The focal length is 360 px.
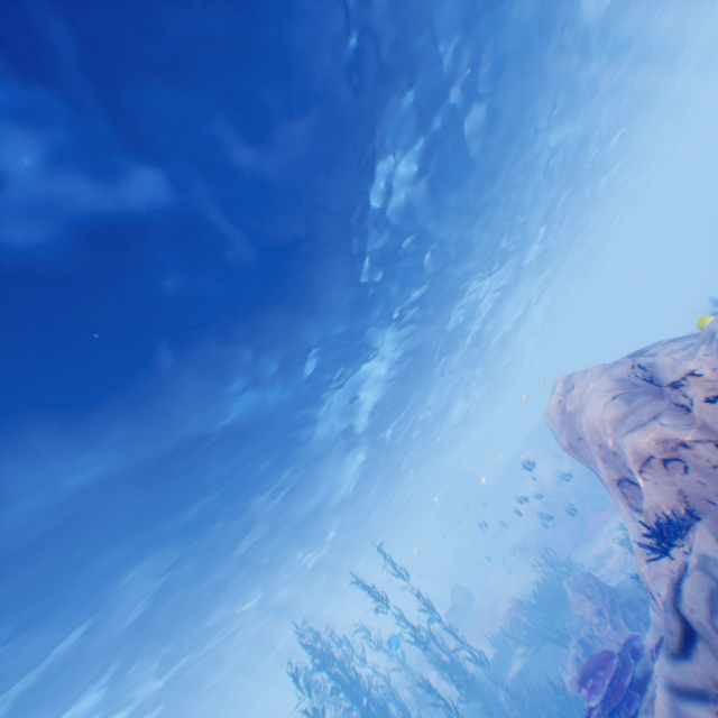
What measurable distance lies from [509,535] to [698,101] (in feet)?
187

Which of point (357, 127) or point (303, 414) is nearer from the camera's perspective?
point (357, 127)

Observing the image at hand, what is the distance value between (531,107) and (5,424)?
2023cm

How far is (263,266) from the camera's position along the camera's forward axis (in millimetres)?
9406

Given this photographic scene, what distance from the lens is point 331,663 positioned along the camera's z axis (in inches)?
559

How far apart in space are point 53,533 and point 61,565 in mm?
1490

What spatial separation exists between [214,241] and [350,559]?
36288 mm

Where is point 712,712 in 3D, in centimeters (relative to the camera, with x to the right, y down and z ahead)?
(302, 302, 306)

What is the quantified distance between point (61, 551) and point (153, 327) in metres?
6.79

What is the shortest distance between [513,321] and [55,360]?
3348 cm

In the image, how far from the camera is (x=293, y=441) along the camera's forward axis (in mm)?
15359

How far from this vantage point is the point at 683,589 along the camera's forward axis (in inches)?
127

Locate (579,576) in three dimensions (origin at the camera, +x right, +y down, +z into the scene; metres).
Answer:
(7.65, 7.53, 12.46)

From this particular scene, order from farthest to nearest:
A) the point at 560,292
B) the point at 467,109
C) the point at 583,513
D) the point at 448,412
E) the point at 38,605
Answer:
the point at 560,292 → the point at 448,412 → the point at 583,513 → the point at 467,109 → the point at 38,605

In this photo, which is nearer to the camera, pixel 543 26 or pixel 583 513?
pixel 543 26

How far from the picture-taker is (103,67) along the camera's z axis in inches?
212

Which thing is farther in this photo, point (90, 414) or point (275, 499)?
point (275, 499)

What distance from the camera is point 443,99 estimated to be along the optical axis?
435 inches

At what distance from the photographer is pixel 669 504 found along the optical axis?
5316 mm

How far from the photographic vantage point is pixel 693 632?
10.5 ft

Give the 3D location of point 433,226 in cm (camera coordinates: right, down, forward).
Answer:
(301, -536, 1448)

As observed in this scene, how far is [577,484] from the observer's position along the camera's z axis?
2416 cm

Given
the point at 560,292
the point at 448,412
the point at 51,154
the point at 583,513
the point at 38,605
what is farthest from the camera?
the point at 560,292
